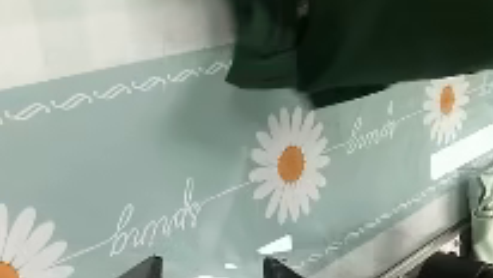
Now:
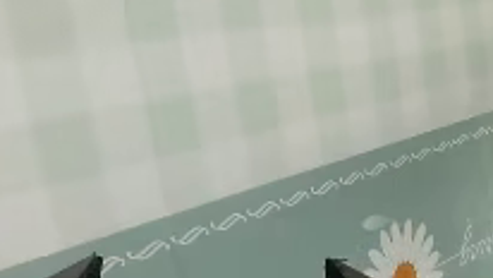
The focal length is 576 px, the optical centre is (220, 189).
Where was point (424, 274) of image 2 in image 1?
[311, 158]
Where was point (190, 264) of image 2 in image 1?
[71, 127]
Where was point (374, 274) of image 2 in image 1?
[261, 153]
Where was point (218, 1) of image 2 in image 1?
out of view
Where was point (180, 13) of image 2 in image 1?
out of view
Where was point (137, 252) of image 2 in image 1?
[15, 111]
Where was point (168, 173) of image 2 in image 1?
[47, 36]
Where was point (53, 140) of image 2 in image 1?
out of view
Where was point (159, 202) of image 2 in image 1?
[38, 64]
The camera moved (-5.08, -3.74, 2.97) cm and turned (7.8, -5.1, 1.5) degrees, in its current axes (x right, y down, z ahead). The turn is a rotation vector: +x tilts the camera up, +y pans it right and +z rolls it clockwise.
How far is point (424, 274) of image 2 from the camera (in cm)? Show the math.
In image 1: (311, 158)
Lens distortion: small
Corrected for the turn = (311, 158) rotated by (-7.8, 5.1, -1.5) degrees = (365, 234)
Parallax in x = 365 - 424 = -59 px
Pixels from centre = 365 - 220 = 145 px
Depth = (focal length · move right - pixels from centre · move ahead) / parallax = (576 · (-5.08) - 145 · 2.97) / (-59) = (-2926.08 - 430.65) / (-59) = -3356.73 / (-59) = 56.9 cm
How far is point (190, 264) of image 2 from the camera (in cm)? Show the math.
In image 1: (71, 127)
Lens distortion: small
Corrected for the turn = (71, 127) rotated by (-7.8, 5.1, -1.5) degrees = (125, 209)
Parallax in x = 125 - 190 = -65 px
Pixels from centre = 125 - 220 = -95 px
Depth = (focal length · move right - pixels from centre · move ahead) / parallax = (576 · (-5.08) - (-95) · 2.97) / (-65) = (-2926.08 - (-282.15)) / (-65) = -2643.93 / (-65) = 40.7 cm
